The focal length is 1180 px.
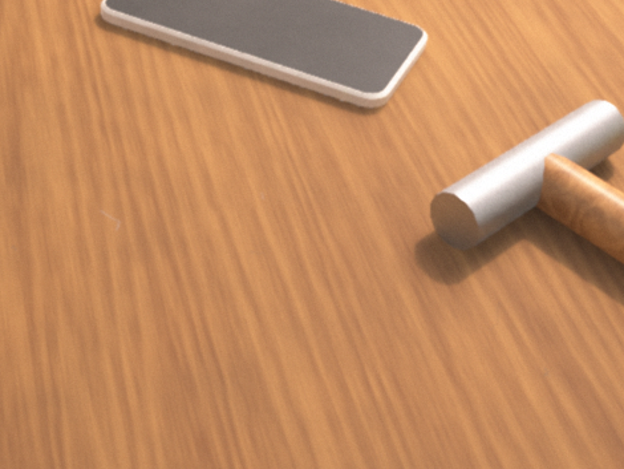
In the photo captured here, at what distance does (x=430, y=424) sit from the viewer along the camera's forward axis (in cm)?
42.3

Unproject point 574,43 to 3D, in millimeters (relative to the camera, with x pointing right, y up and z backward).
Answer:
(142, 104, -631)

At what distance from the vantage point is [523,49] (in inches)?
24.44

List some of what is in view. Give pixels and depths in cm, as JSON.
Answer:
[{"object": "phone", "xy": [267, 27], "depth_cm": 59.8}]

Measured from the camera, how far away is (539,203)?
50.9 cm

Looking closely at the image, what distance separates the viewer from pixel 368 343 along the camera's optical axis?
0.451m

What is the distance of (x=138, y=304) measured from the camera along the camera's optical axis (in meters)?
0.455

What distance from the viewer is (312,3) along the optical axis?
62.0 cm

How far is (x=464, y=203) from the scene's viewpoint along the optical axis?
18.89 inches

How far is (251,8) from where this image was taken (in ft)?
2.000
